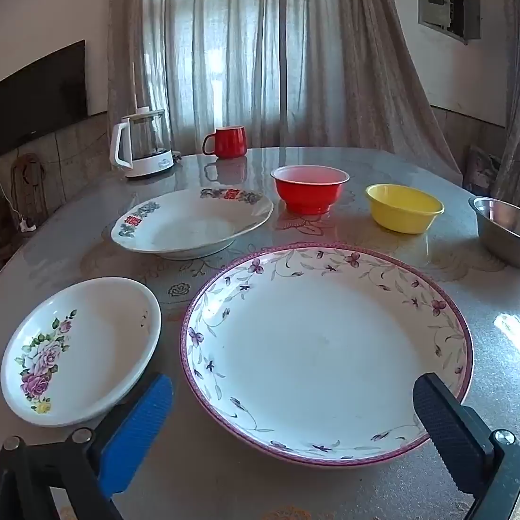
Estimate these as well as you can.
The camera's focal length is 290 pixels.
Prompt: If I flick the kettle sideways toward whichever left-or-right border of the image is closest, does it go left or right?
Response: left

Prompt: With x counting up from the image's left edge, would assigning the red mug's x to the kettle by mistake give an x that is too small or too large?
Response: too large

